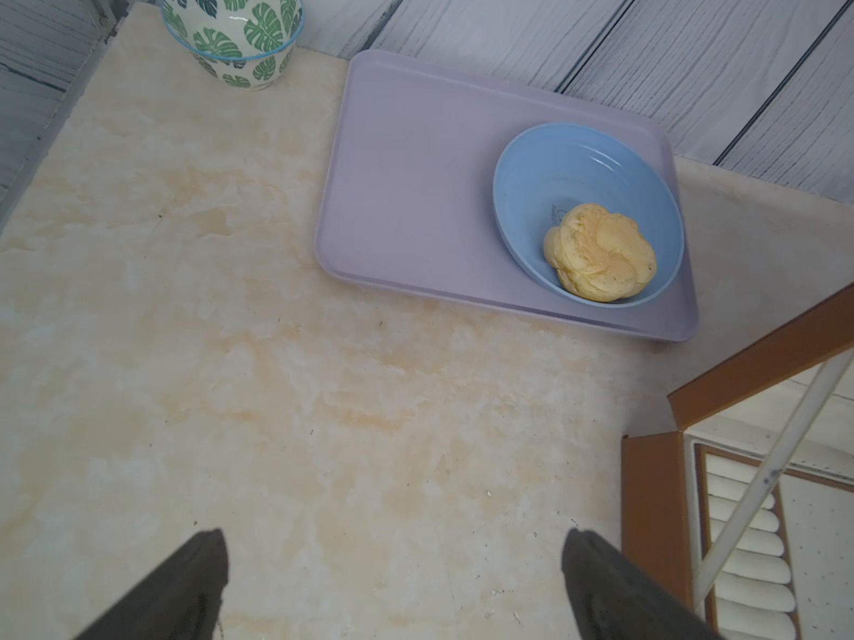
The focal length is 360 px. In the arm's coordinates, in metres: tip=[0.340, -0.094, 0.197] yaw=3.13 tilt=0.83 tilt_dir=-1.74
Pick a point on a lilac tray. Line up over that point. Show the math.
Lilac tray: at (409, 235)
Going straight down, the gripper lands at: (341, 499)
Error right in the picture ≈ 0.057 m
Error up in the picture ≈ 0.213 m
Picture right, in the arm's axes = (cos(yaw), sin(yaw)) = (cos(3.13), sin(3.13)) = (-1.000, 0.012)
Picture up, in the arm's axes = (-sin(yaw), cos(yaw)) = (-0.012, -1.000)
Move = error right * picture right + error up * picture up = 0.057 * (-1.000, 0.012) + 0.213 * (-0.012, -1.000) = (-0.060, -0.212) m
Target = tip + move = (0.340, -0.094) + (-0.060, -0.212) = (0.280, -0.306) m
Length of the move = sqrt((-0.060)^2 + (-0.212)^2) = 0.220 m
Lined up before the move (within 0.02 m)? 0.220 >= 0.02, so no
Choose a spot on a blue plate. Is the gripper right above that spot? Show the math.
Blue plate: at (563, 166)
Going straight down, the gripper lands at: (341, 499)
Error right in the picture ≈ 0.223 m
Error up in the picture ≈ 0.304 m
Picture right, in the arm's axes = (cos(yaw), sin(yaw)) = (cos(3.13), sin(3.13)) = (-1.000, 0.012)
Picture up, in the arm's axes = (-sin(yaw), cos(yaw)) = (-0.012, -1.000)
Move = error right * picture right + error up * picture up = 0.223 * (-1.000, 0.012) + 0.304 * (-0.012, -1.000) = (-0.227, -0.301) m
Target = tip + move = (0.340, -0.094) + (-0.227, -0.301) = (0.113, -0.395) m
Length of the move = sqrt((-0.227)^2 + (-0.301)^2) = 0.377 m
Lined up (within 0.02 m)? 0.377 >= 0.02, so no
